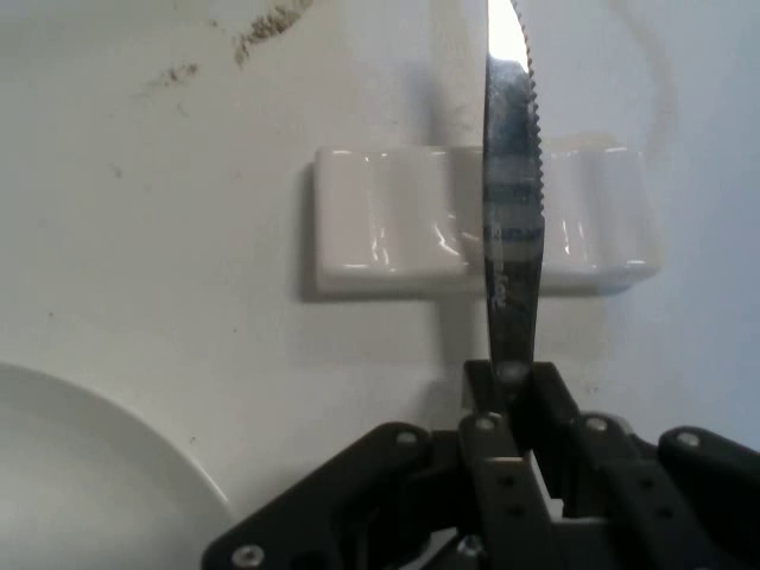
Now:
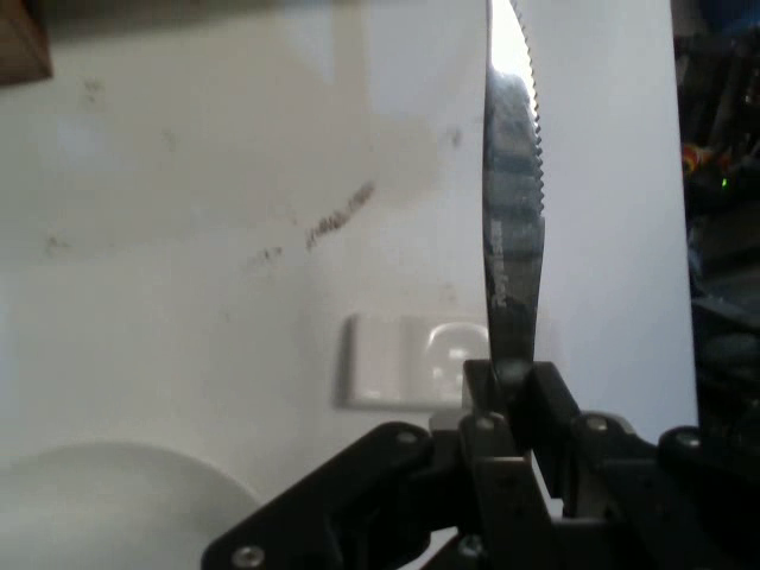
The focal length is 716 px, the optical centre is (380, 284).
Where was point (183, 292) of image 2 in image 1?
[48, 138]
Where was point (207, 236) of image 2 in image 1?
[80, 53]
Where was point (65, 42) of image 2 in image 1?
out of view
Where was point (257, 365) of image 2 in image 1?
[172, 241]
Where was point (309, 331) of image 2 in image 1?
[250, 187]
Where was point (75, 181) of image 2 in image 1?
out of view
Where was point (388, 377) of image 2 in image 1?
[374, 237]
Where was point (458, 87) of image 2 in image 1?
out of view
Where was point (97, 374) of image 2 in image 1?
out of view
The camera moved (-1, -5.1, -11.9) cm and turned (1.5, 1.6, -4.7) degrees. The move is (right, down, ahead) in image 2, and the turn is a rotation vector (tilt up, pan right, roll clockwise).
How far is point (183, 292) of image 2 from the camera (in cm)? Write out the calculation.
In image 1: (48, 138)
Lens distortion: small
With the camera's turn undone = (48, 138) rotated by (-1.5, -1.6, 4.7) degrees = (38, 128)
Shift in y = 128 − 292 = -164 px
Pixels from centre = 128 − 284 = -156 px
Depth = (focal length × move down − pixels from centre × move ahead) / shift = (716 × (-5.1) − (-156) × (-11.9)) / (-164) = (-3651.6 − 1856.4) / (-164) = -5508 / (-164) = 33.6 cm
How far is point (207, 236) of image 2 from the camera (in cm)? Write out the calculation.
In image 1: (80, 53)
Lens distortion: small
With the camera's turn undone = (80, 53) rotated by (-1.5, -1.6, 4.7) degrees = (78, 46)
Shift in y = 46 − 236 = -190 px
Pixels from centre = 46 − 284 = -238 px
Depth = (focal length × move down − pixels from centre × move ahead) / shift = (716 × (-5.1) − (-238) × (-11.9)) / (-190) = (-3651.6 − 2832.2) / (-190) = -6483.8 / (-190) = 34.1 cm
